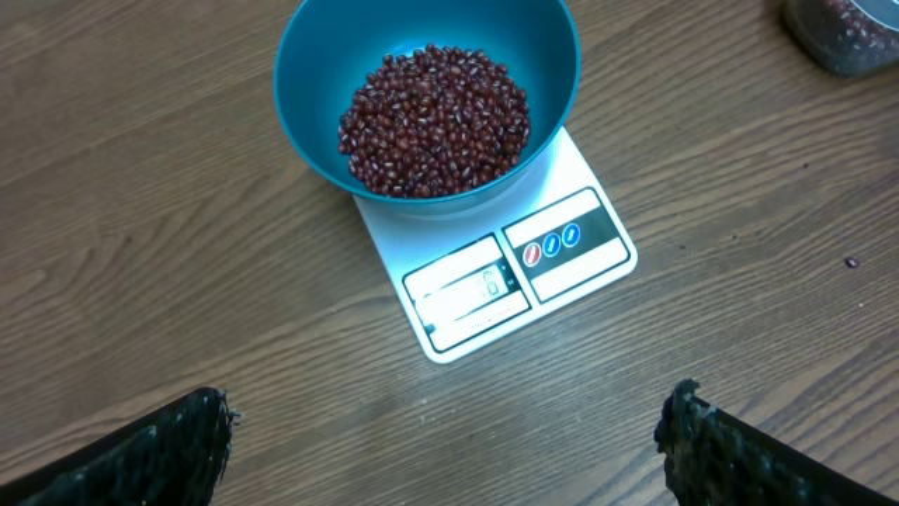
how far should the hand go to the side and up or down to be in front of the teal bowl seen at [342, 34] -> The planar move that aligns the end effector with the teal bowl seen at [342, 34] is 6.9 centimetres left and 7.1 centimetres up.
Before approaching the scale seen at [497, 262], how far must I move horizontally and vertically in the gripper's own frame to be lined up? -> The sideways and vertical offset from the gripper's axis to the scale seen at [497, 262] is 3.1 centimetres right and 6.3 centimetres down.
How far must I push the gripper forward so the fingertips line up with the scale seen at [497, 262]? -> Projected onto the approach axis, the distance from the fingertips to the scale seen at [497, 262] comes to 19.4 centimetres.
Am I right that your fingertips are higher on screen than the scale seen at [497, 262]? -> No.
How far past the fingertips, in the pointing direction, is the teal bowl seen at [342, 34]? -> The teal bowl seen at [342, 34] lies ahead of the gripper tips, along the gripper axis, by 24.9 centimetres.
